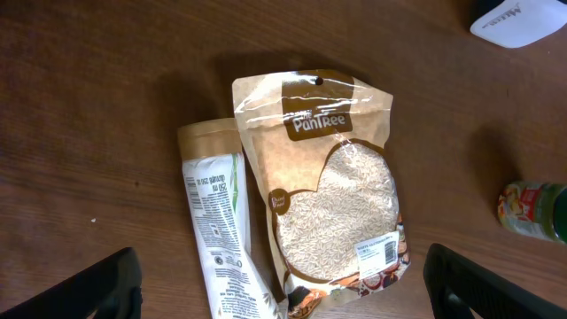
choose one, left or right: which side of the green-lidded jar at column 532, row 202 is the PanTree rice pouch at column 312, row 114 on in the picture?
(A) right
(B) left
B
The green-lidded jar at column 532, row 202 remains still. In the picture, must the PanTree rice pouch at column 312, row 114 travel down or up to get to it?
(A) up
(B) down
B
